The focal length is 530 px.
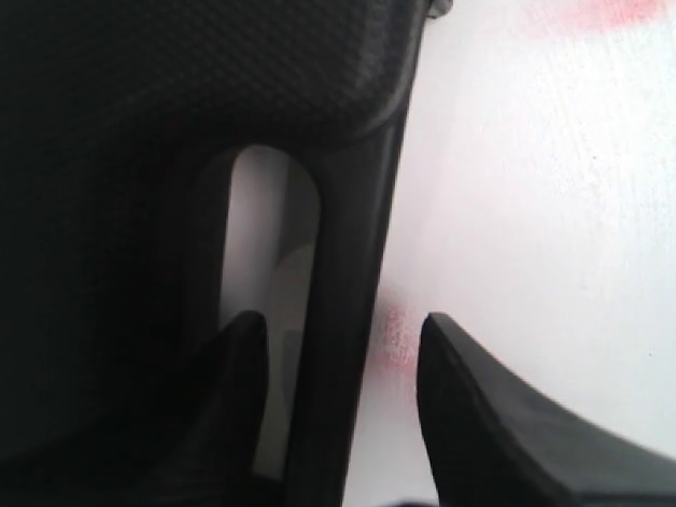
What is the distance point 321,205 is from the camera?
0.331 ft

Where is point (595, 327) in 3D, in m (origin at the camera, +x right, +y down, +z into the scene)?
(0.069, 0.020, 0.144)

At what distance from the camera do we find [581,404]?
151 millimetres

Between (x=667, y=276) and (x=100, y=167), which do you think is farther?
(x=667, y=276)

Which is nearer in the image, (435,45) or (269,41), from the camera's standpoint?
(269,41)

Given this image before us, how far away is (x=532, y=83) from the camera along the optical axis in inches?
5.07

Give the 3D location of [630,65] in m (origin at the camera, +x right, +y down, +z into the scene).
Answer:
(0.070, -0.045, 0.126)

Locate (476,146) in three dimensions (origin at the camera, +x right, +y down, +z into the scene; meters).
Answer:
(0.035, -0.027, 0.134)

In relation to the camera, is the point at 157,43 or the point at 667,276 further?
the point at 667,276

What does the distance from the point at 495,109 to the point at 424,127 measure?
0.70 inches

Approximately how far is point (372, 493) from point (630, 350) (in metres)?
0.084

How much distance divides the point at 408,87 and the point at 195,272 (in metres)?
0.061

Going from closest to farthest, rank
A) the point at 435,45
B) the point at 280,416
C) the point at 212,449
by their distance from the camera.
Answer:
the point at 212,449
the point at 435,45
the point at 280,416

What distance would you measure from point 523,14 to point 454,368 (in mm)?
87

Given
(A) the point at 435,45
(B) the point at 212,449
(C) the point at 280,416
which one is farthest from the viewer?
(C) the point at 280,416

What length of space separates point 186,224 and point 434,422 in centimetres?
6.2

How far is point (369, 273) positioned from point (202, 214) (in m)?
0.039

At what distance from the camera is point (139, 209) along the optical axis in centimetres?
9.2

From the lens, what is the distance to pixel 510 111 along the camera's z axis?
131mm

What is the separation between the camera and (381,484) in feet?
0.535

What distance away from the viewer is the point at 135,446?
6.5cm

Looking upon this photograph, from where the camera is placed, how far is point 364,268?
0.104 meters

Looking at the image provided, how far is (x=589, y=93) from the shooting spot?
0.128 metres
